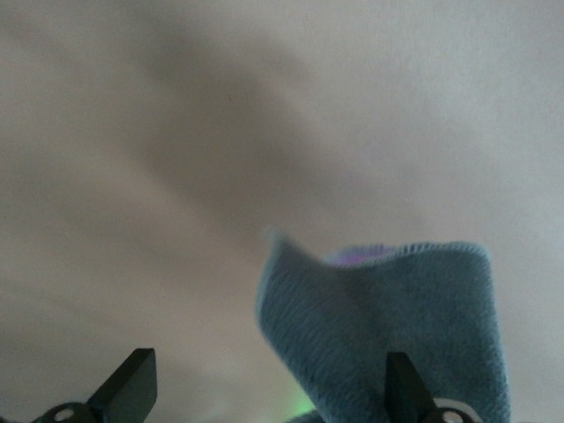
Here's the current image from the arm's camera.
Prompt: What distance separates the spot at [12, 172] from the camera? Round it.
Response: 37 cm.

Prompt: Tell me which of the spot at [68, 139] and the spot at [368, 358] sits nearer to the lens.
Response: The spot at [368, 358].

Prompt: I'm trying to figure out if the spot at [0, 312] or the spot at [192, 147] is closer to the camera. Which?
Response: The spot at [192, 147].

Prompt: Has the spot at [282, 50] got more than 21 cm of space between it and the camera? Answer yes or no.
Response: Yes.

Prompt: Depth of the spot at [542, 116] from the viewer? Round it.
Response: 35 cm.

